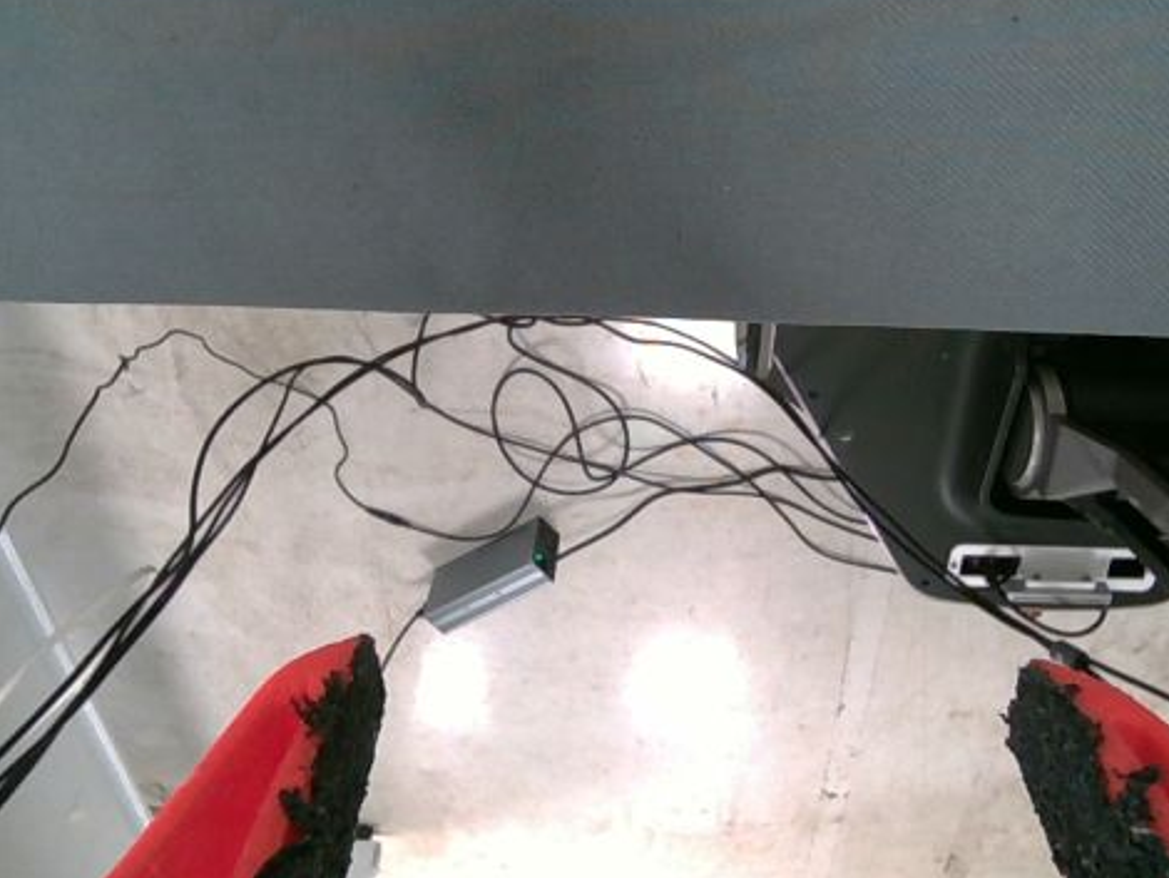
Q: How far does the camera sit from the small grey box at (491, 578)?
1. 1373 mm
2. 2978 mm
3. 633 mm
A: 1. 1373 mm
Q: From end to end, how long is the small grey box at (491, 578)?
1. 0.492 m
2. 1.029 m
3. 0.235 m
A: 3. 0.235 m
